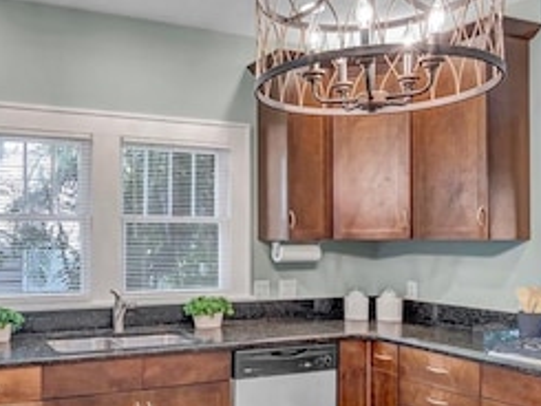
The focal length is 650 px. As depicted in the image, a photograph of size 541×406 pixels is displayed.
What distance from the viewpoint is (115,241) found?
354cm

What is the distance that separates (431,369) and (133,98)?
212 centimetres

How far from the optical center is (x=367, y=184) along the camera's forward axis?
396 cm

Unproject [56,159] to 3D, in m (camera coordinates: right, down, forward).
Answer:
(-1.19, -0.23, 3.45)

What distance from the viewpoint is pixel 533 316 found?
3.42 meters

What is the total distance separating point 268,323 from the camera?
3.89 meters

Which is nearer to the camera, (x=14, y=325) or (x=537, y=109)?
(x=14, y=325)

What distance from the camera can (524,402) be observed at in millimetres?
2829

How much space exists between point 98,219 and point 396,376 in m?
1.78

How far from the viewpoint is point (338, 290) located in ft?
14.3

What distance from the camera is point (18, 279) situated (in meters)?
3.27

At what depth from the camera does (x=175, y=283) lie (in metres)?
3.78

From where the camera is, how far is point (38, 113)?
3347 millimetres

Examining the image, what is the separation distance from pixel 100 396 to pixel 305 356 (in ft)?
3.63

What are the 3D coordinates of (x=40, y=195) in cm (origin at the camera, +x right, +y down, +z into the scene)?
(-125, -4, 337)

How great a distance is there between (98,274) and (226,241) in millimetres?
833

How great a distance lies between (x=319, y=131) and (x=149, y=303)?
1422mm

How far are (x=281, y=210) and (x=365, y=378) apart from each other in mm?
1042

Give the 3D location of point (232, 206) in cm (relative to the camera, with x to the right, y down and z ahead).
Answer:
(-25, 3, 397)

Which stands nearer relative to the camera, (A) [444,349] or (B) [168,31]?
(A) [444,349]
